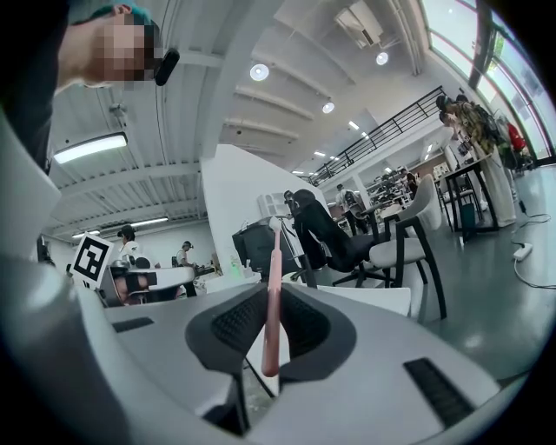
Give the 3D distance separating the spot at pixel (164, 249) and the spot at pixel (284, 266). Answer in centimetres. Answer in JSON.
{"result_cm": 421.8}
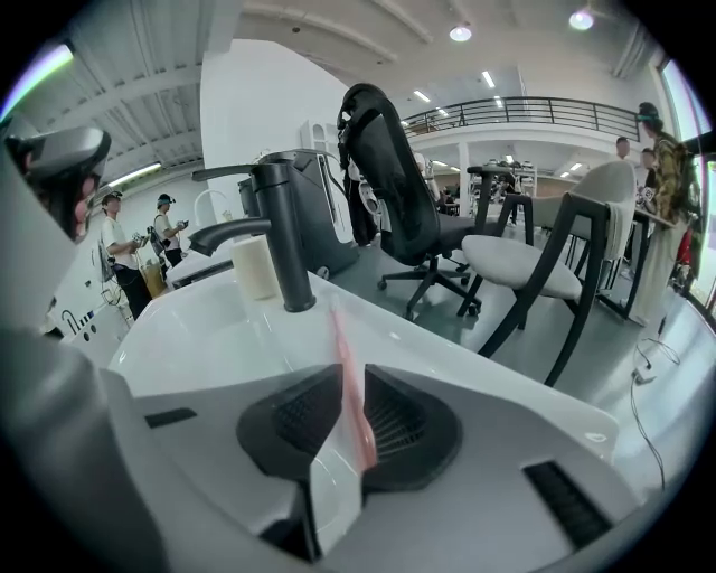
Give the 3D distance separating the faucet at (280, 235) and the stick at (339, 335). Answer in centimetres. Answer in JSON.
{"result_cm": 12.6}
